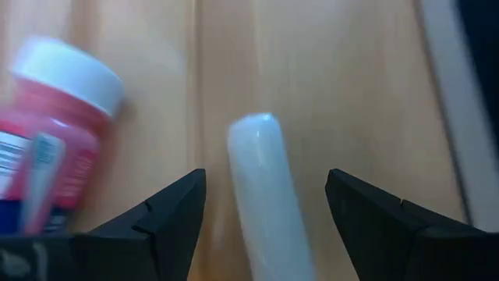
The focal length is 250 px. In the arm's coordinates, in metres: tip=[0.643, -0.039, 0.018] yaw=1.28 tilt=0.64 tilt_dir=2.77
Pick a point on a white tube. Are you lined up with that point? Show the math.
White tube: at (261, 187)
Going straight down, the gripper lands at: (271, 185)
Offset right in the picture ≈ -0.005 m
Offset up in the picture ≈ 0.000 m
Picture right, in the arm's axes = (cos(yaw), sin(yaw)) = (cos(1.28), sin(1.28)) = (0.287, 0.958)
Picture up, in the arm's axes = (-sin(yaw), cos(yaw)) = (-0.958, 0.287)
Move = offset right × picture right + offset up × picture up = -0.005 × (0.287, 0.958) + 0.000 × (-0.958, 0.287) = (-0.001, -0.005) m
New position = tip + move = (0.643, -0.039) + (-0.001, -0.005) = (0.642, -0.044) m
Distance to move = √((-0.001)² + (-0.005)²) = 0.005 m
Lined up (within 0.02 m)? 0.005 < 0.02, so yes
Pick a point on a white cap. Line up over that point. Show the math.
White cap: at (69, 74)
Going straight down, the gripper lands at: (271, 185)
Offset right in the picture ≈ -0.083 m
Offset up in the picture ≈ 0.039 m
Picture right, in the arm's axes = (cos(yaw), sin(yaw)) = (cos(1.28), sin(1.28)) = (0.287, 0.958)
Picture up, in the arm's axes = (-sin(yaw), cos(yaw)) = (-0.958, 0.287)
Move = offset right × picture right + offset up × picture up = -0.083 × (0.287, 0.958) + 0.039 × (-0.958, 0.287) = (-0.061, -0.068) m
New position = tip + move = (0.643, -0.039) + (-0.061, -0.068) = (0.582, -0.107) m
Distance to move = √((-0.061)² + (-0.068)²) = 0.091 m
Lined up before moving (within 0.02 m)? 0.091 ≥ 0.02, so no
